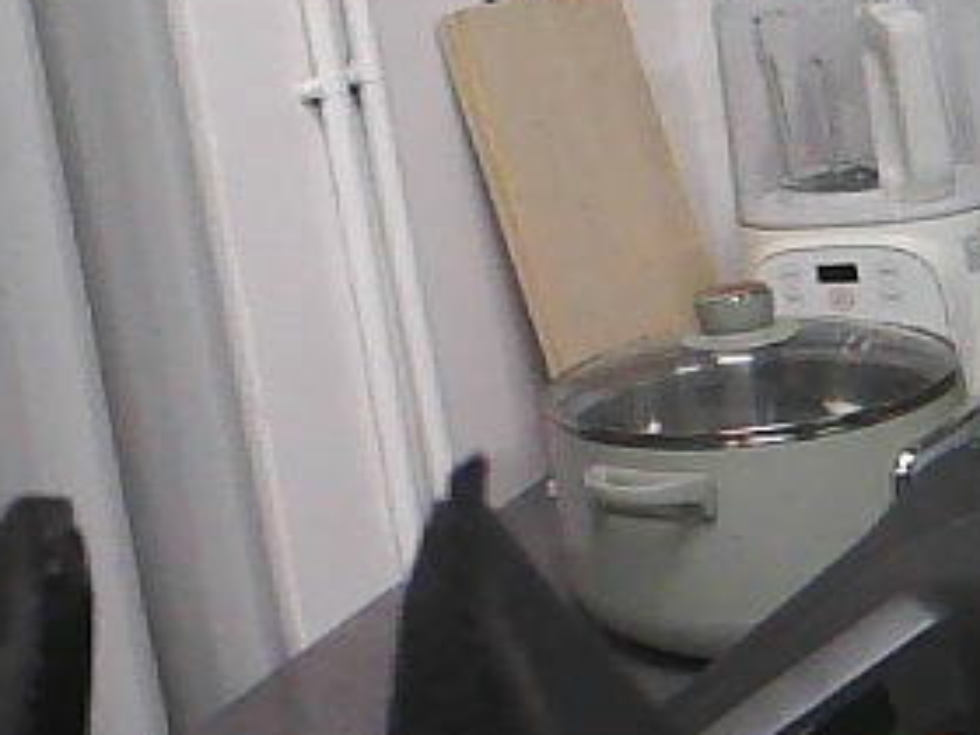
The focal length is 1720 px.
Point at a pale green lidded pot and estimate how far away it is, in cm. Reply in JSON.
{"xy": [757, 474], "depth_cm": 93.7}
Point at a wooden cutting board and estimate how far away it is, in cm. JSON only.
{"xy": [589, 169], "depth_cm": 141.5}
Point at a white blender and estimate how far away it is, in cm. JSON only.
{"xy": [862, 169], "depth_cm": 139.1}
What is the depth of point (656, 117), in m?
1.52
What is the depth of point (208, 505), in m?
1.06
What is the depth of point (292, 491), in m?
1.12
